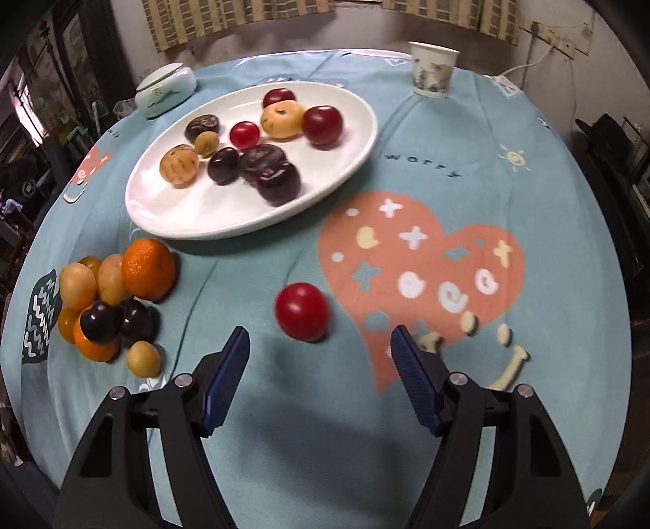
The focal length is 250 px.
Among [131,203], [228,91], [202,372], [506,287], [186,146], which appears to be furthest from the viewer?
[228,91]

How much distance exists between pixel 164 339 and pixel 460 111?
0.405 meters

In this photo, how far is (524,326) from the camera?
0.124 meters

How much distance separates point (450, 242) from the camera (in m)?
0.159

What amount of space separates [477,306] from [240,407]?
0.159m

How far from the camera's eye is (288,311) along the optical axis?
4.98 inches

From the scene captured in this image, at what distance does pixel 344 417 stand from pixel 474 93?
47.0cm

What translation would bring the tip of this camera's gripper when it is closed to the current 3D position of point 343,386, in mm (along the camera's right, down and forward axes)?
(10, 30, -2)

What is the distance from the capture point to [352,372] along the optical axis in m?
0.130

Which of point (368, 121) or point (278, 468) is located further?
point (368, 121)

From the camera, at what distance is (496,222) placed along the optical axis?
161 millimetres

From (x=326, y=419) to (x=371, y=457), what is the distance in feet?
0.113

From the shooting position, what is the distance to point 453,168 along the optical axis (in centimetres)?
19.4

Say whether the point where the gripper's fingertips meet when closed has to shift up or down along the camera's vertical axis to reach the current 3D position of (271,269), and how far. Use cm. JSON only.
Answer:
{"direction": "up", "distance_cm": 3.4}

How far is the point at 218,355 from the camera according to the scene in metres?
0.089

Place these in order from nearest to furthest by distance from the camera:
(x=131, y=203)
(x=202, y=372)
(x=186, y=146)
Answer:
(x=202, y=372)
(x=131, y=203)
(x=186, y=146)

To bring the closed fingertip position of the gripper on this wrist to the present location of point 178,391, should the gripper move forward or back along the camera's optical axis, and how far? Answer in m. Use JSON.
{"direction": "back", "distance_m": 0.065}

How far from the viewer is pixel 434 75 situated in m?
0.242

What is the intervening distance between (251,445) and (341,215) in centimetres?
16.5

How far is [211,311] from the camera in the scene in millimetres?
153

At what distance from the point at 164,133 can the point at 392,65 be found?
391 mm

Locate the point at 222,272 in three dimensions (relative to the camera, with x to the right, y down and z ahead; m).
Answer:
(-0.070, 0.004, 0.166)

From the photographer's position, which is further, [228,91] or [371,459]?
[228,91]

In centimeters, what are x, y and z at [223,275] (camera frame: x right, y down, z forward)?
(-6.9, 0.7, 16.5)

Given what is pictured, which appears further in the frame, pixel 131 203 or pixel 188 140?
pixel 188 140

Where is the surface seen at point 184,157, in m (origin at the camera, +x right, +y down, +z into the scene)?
(-0.125, -0.098, 0.187)

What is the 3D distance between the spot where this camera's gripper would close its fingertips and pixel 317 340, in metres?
0.014
